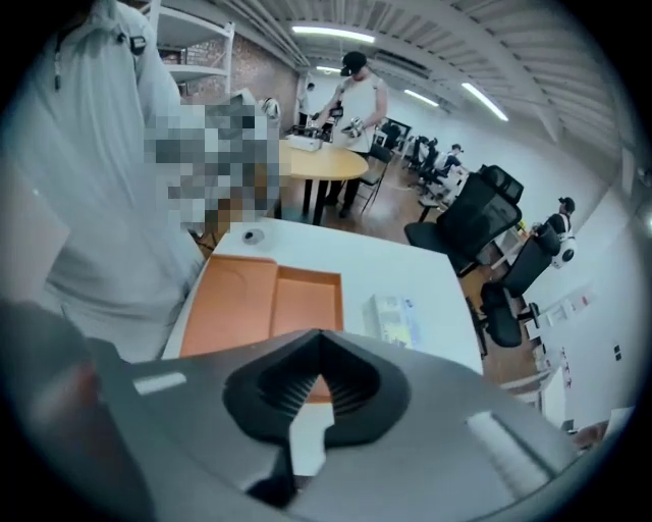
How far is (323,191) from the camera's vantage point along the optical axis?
3.634ft

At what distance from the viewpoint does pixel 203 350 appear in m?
0.173

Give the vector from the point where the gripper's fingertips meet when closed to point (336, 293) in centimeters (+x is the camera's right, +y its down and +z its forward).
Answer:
(2.8, 2.0, 22.3)

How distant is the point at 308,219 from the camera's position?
5.146ft

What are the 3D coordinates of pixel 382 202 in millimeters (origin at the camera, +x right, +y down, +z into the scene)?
(793, -814, 2053)

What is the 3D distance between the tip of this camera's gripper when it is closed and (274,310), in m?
0.215

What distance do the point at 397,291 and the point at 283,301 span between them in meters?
0.295

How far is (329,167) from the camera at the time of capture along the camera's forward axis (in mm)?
837

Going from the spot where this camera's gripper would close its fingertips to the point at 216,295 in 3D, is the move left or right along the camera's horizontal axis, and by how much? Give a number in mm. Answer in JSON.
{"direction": "left", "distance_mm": 184}

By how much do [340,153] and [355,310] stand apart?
1.193 m

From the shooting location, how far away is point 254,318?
225mm

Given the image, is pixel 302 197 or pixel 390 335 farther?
pixel 302 197

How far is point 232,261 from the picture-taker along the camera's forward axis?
273 mm

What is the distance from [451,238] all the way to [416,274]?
85.3 centimetres

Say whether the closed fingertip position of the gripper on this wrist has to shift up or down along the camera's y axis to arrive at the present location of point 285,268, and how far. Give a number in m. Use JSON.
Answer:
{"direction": "up", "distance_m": 0.034}

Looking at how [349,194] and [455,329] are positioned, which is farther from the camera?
[349,194]

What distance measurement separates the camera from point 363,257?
44.0cm

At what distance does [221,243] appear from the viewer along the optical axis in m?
0.378

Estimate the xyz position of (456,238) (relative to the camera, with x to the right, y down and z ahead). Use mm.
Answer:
(946, -155, 921)

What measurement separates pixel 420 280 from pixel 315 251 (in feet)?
1.074

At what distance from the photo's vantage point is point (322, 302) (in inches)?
13.03

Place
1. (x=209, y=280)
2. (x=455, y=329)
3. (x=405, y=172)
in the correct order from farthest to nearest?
(x=405, y=172), (x=455, y=329), (x=209, y=280)

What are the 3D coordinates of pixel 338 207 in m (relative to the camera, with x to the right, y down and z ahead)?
(0.140, -0.617, 1.770)

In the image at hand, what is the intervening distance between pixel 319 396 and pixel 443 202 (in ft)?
12.547

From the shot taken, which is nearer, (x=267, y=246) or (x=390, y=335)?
(x=390, y=335)

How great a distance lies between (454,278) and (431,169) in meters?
3.416

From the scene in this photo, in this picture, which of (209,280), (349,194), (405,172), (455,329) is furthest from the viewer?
(405,172)
